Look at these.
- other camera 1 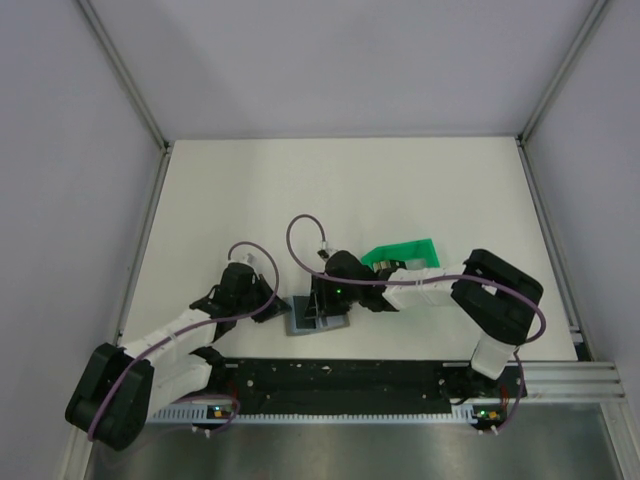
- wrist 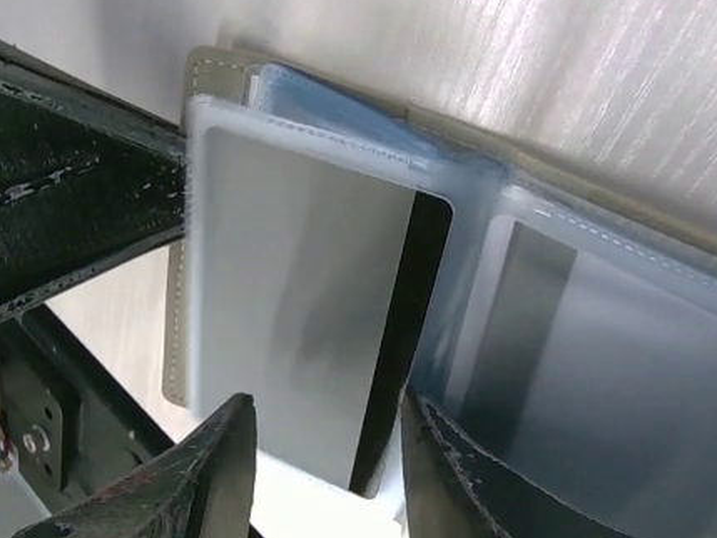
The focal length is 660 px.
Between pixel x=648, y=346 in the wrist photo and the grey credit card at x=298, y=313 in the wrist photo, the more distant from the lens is the grey credit card at x=298, y=313 in the wrist photo.
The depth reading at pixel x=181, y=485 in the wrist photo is 88 mm.
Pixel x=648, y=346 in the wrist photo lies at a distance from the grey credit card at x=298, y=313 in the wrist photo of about 73 mm.
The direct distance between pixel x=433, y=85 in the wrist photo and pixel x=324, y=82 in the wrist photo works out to 28 mm.
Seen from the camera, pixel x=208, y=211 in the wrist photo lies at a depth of 150 mm.
